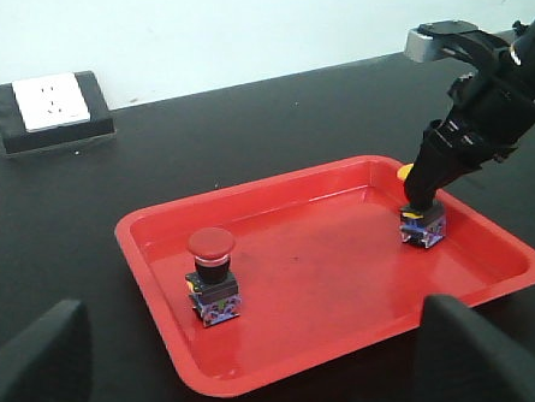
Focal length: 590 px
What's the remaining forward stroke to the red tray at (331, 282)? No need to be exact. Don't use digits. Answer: three hundred sixty-nine millimetres
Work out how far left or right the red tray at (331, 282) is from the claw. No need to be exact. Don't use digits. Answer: right seventy-three millimetres
